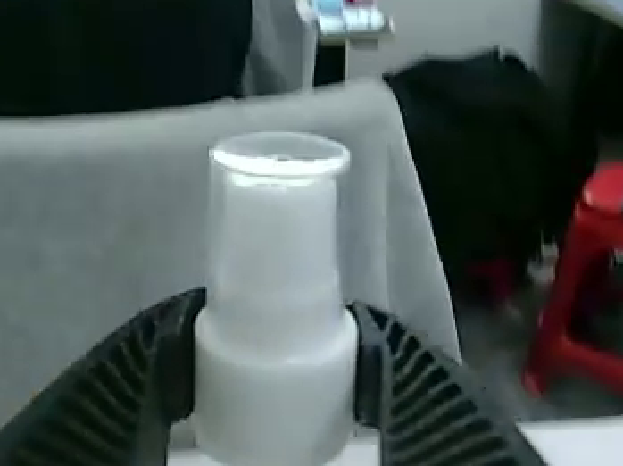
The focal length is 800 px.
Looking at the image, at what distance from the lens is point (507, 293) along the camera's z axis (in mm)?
1995

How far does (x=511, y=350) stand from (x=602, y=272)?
0.284 m

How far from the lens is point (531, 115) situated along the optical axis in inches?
71.10

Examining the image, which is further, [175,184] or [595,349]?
[595,349]

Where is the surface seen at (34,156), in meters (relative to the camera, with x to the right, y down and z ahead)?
(-0.149, -0.041, 0.430)

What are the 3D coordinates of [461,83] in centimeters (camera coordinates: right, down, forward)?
(33.7, -33.8, 180.7)

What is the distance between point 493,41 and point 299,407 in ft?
7.829

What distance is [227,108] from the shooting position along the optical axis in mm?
477

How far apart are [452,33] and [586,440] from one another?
198.6 centimetres

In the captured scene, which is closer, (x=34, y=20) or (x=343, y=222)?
(x=343, y=222)

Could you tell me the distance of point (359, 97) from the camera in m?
0.501

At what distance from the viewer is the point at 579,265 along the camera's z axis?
162.0 cm

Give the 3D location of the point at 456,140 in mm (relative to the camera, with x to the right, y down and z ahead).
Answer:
(318, -204, 1766)

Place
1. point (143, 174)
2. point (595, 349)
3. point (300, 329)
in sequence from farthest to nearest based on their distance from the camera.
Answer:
1. point (595, 349)
2. point (143, 174)
3. point (300, 329)

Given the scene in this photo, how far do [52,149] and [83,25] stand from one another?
383mm

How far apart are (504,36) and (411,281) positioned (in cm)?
199.4

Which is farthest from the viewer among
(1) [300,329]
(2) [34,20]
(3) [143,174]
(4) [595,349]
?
(4) [595,349]

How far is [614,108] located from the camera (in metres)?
2.232

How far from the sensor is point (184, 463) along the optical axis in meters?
0.487

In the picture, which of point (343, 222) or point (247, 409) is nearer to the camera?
point (247, 409)

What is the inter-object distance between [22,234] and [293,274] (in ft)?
1.169

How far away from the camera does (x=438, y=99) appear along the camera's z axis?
1.796m

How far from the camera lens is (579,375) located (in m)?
1.713
